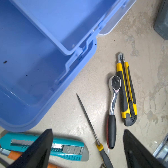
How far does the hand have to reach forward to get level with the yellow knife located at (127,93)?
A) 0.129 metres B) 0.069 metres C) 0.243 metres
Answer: A)
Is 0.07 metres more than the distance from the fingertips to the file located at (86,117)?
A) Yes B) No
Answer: B)
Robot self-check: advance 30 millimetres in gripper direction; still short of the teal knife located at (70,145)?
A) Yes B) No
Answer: A)
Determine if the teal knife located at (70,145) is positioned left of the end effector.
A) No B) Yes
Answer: B)
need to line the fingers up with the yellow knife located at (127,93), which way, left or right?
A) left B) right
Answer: B)
